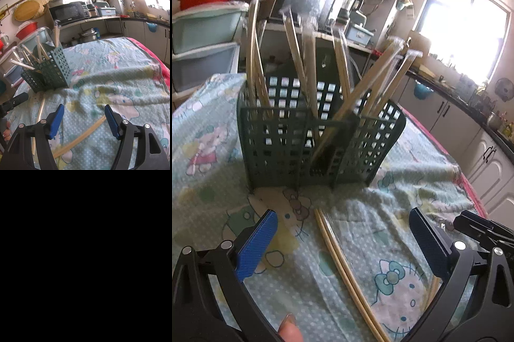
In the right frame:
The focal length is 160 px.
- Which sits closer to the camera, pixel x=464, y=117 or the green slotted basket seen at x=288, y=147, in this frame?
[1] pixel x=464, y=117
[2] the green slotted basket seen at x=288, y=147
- 2
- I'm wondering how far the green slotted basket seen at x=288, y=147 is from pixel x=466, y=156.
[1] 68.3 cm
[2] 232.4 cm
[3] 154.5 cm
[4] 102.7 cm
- 3
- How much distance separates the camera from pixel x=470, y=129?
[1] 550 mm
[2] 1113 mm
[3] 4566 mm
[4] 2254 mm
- 2
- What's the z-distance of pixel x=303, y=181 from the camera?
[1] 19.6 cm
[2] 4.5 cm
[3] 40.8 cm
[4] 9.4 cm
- 1
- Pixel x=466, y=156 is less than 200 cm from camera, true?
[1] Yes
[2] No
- 1
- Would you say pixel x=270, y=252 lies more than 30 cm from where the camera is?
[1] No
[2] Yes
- 1
